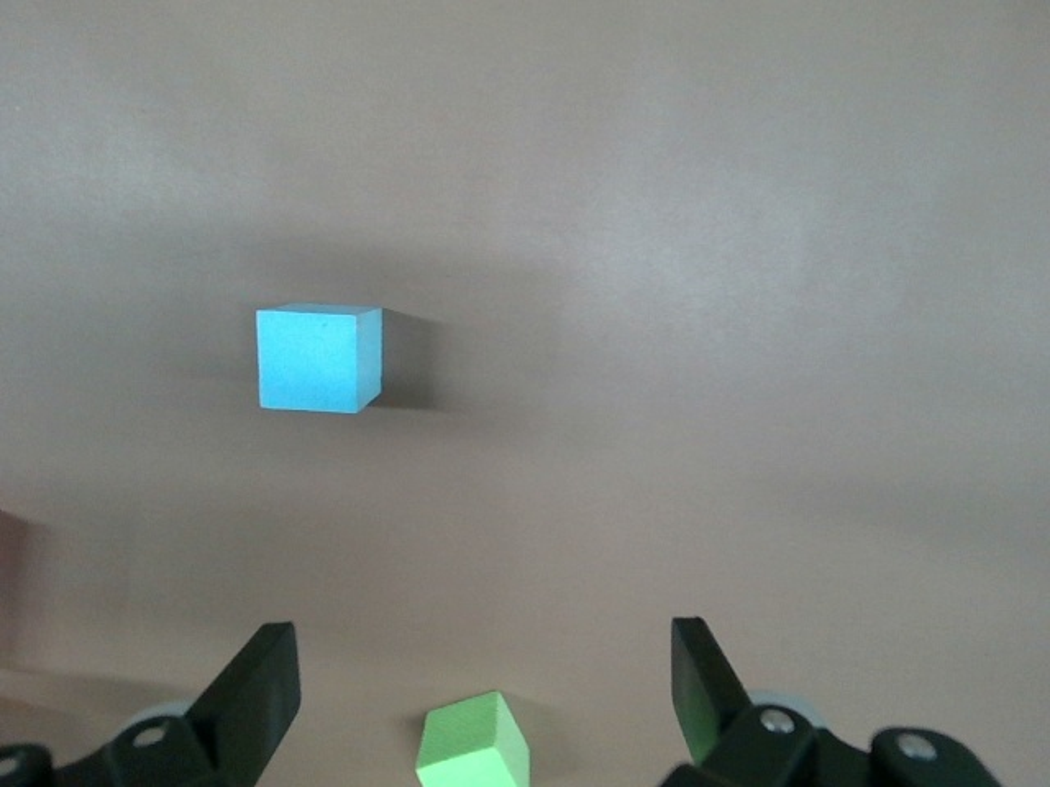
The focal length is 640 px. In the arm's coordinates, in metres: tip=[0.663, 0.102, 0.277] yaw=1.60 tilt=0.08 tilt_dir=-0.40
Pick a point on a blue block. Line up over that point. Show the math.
Blue block: pixel (319, 348)
Going straight down, the gripper lands at: (523, 405)
Error right in the picture ≈ -0.117 m
Error up in the picture ≈ 0.047 m
Picture right, in the arm's axes = (cos(yaw), sin(yaw)) = (cos(1.60), sin(1.60)) = (-0.029, 1.000)
Picture up, in the arm's axes = (-sin(yaw), cos(yaw)) = (-1.000, -0.029)
Move = error right × picture right + error up × picture up = -0.117 × (-0.029, 1.000) + 0.047 × (-1.000, -0.029) = (-0.044, -0.118) m
Target = tip + move = (0.663, 0.102) + (-0.044, -0.118) = (0.619, -0.016) m
Length of the move = √((-0.044)² + (-0.118)²) = 0.126 m
Lined up already (within 0.02 m)? 0.126 ≥ 0.02, so no
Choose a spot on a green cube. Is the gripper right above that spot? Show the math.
Green cube: pixel (471, 746)
Going straight down, the gripper lands at: (523, 405)
Error right in the picture ≈ -0.035 m
Error up in the picture ≈ -0.227 m
Picture right, in the arm's axes = (cos(yaw), sin(yaw)) = (cos(1.60), sin(1.60)) = (-0.029, 1.000)
Picture up, in the arm's axes = (-sin(yaw), cos(yaw)) = (-1.000, -0.029)
Move = error right × picture right + error up × picture up = -0.035 × (-0.029, 1.000) + (-0.227) × (-1.000, -0.029) = (0.228, -0.028) m
Target = tip + move = (0.663, 0.102) + (0.228, -0.028) = (0.891, 0.074) m
Length of the move = √(0.228² + (-0.028)²) = 0.230 m
Lined up (within 0.02 m)? 0.230 ≥ 0.02, so no
